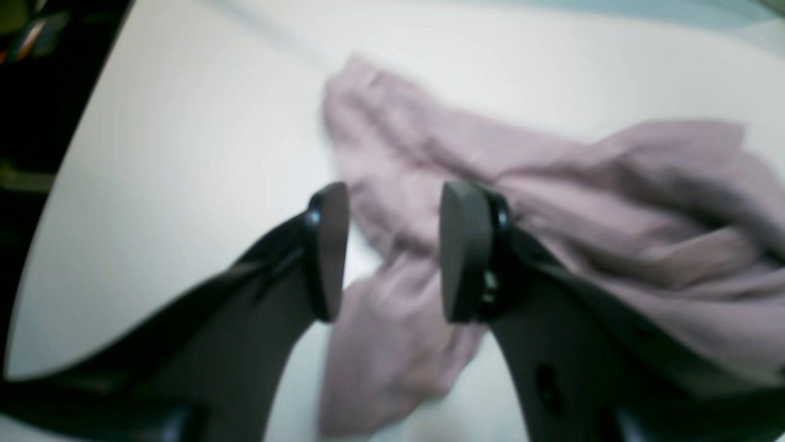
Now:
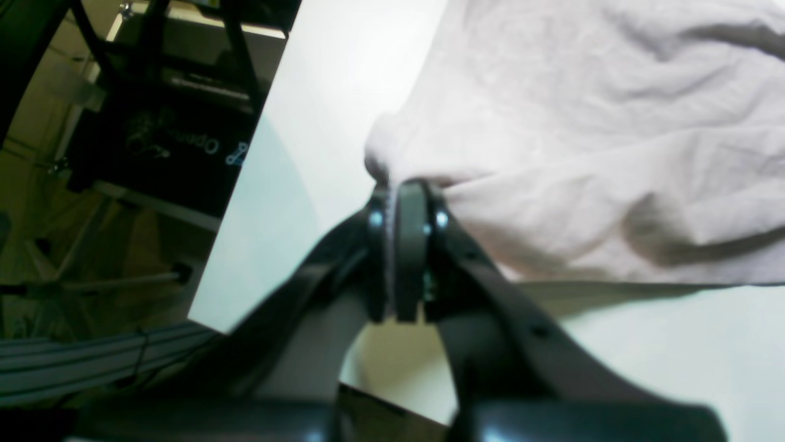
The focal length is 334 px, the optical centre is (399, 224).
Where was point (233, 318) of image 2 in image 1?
out of view
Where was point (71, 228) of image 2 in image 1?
out of view
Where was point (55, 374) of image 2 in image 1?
out of view
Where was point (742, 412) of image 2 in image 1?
out of view
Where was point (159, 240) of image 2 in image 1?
out of view
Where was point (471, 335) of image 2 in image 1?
on the gripper
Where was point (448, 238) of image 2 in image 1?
on the gripper
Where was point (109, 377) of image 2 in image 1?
out of view
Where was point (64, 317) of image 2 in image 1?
out of view
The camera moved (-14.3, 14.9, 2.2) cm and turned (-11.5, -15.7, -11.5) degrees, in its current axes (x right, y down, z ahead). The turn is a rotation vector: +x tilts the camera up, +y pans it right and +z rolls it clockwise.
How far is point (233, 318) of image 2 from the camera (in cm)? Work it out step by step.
Match in image 1: out of view, so can't triangulate
Depth ≈ 29.1 cm
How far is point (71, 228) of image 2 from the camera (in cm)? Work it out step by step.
Match in image 1: out of view, so can't triangulate
Depth ≈ 126.7 cm
